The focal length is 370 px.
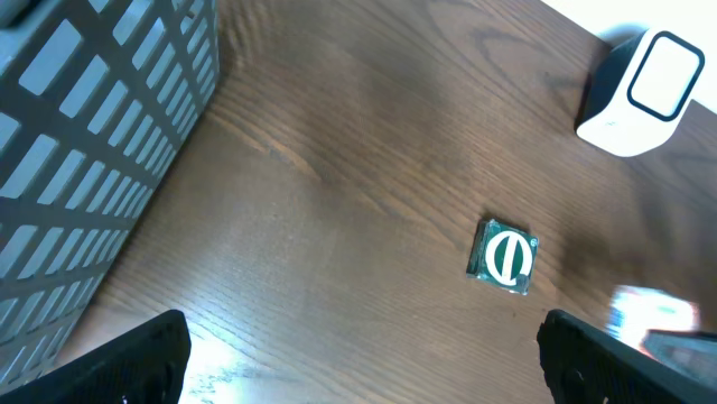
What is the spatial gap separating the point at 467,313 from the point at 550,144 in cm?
23.0

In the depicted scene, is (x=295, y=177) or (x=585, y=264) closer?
(x=295, y=177)

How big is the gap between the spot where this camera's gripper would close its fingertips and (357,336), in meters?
0.285

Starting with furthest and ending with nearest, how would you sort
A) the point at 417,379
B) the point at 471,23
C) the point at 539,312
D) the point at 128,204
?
1. the point at 471,23
2. the point at 539,312
3. the point at 417,379
4. the point at 128,204

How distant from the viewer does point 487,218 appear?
0.411 metres

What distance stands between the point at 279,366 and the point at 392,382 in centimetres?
11.4

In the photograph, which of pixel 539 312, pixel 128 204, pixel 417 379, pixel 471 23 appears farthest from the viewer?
pixel 471 23

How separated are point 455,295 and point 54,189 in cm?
34.8

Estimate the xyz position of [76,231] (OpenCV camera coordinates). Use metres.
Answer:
(-0.155, 0.016, 0.196)

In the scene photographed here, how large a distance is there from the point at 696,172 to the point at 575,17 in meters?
0.266

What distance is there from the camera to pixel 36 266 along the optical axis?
0.173 meters

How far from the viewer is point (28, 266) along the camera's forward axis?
0.166 m

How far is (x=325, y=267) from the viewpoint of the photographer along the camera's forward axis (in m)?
0.365

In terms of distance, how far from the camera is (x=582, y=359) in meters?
0.074

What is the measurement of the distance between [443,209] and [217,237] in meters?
0.235

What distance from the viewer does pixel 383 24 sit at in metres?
0.418

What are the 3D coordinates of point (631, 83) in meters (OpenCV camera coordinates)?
(0.296, -0.130, 0.394)

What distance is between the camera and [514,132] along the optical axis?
1.426ft

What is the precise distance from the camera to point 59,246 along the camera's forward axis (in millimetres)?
186

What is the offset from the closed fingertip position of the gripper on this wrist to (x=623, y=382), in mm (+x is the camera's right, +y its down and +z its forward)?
(47, -2, -32)

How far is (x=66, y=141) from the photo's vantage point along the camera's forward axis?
14.8cm

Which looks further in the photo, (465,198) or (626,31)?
(626,31)

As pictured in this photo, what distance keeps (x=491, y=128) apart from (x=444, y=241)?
148 millimetres

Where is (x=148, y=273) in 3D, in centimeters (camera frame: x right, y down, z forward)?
(-19.4, 6.4, 33.0)

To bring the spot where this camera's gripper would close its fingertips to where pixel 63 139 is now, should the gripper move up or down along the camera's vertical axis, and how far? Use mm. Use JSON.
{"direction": "up", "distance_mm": 59}

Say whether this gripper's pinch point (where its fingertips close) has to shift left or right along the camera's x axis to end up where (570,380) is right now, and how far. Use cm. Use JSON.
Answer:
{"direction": "right", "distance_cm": 4.6}

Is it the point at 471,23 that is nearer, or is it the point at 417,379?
the point at 417,379
